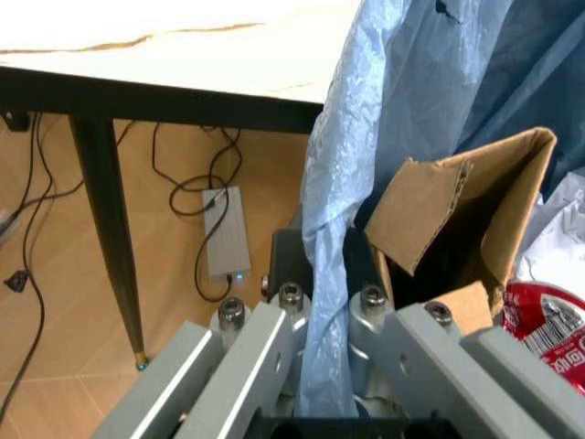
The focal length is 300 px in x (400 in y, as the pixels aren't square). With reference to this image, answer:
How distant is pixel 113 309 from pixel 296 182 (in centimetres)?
72.9

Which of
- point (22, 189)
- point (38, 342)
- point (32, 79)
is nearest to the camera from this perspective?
point (32, 79)

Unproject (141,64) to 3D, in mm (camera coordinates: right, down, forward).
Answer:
(-124, -98, 243)

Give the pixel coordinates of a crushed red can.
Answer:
(548, 330)

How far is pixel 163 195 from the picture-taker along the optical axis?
1.08 meters

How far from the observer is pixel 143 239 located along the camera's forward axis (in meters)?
1.00

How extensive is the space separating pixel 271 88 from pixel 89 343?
0.89 m

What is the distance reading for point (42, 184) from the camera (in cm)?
101.2

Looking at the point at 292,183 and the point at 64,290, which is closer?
the point at 64,290

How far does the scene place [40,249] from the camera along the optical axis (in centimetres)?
92.5

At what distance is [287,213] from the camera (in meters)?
1.15

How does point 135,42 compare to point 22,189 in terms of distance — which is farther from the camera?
point 22,189

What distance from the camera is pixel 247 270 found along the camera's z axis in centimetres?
100.2

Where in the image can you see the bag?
(334, 228)

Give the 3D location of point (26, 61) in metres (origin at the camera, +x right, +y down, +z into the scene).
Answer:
(-0.201, -0.092, 0.222)

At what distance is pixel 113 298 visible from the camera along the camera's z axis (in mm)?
910

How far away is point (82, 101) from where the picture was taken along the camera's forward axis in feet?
0.80

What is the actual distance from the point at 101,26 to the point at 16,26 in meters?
0.06

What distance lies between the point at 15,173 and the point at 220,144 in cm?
70.4
